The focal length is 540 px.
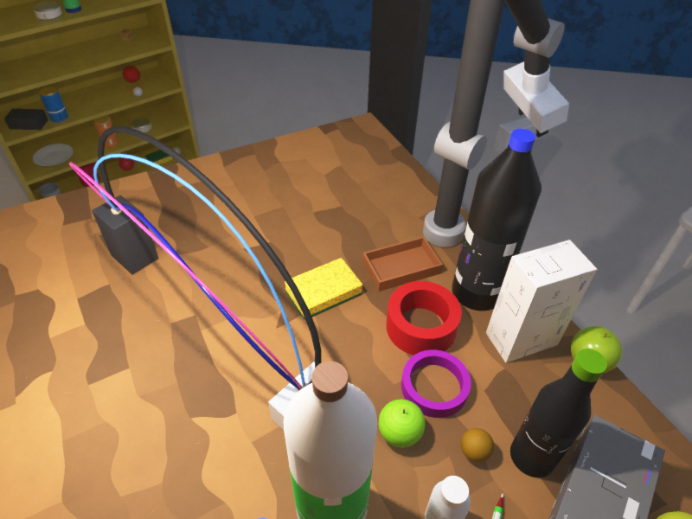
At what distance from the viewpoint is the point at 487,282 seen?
84.3cm

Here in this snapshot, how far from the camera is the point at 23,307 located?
88.8 centimetres

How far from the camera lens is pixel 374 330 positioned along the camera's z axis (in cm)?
86.5

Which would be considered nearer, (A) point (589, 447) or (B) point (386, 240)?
(A) point (589, 447)

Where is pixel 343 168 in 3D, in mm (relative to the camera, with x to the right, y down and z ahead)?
(-5, -194, 1154)

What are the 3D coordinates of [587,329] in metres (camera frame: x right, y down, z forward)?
(0.357, 0.104, 0.801)

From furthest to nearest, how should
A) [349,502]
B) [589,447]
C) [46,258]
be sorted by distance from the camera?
[46,258] > [589,447] > [349,502]

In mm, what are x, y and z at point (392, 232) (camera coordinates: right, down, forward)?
(87, -51, 1021)

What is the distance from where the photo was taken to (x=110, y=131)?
0.751 m

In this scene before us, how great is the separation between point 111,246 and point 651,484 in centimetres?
87.1

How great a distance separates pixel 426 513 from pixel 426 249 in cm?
45.5

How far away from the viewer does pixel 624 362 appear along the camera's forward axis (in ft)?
6.076

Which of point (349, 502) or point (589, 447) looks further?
point (589, 447)

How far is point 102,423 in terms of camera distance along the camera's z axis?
751 millimetres

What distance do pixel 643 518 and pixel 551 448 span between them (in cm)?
12.3

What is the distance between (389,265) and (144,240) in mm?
423

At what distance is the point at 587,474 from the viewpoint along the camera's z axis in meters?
0.657

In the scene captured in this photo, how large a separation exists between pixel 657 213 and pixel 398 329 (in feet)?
6.743

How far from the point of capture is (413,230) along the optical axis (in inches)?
40.35

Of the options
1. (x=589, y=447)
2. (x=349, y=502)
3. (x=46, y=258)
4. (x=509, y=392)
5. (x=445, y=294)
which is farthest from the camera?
(x=46, y=258)

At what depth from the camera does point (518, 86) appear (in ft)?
3.416

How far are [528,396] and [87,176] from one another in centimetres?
67.1
